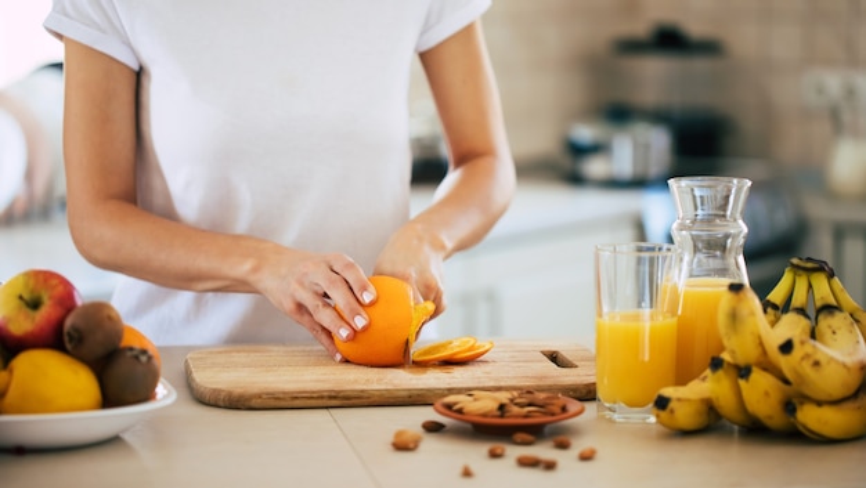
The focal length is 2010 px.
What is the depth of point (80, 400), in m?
1.59
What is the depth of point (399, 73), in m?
2.13
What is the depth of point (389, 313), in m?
1.82
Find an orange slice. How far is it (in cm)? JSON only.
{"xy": [443, 350], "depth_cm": 187.3}
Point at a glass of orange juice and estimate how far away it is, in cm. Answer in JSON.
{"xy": [635, 326], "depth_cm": 167.1}
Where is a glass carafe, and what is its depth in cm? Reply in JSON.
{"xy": [704, 261], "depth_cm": 172.1}
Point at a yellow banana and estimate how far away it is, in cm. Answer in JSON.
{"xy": [789, 322], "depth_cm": 164.4}
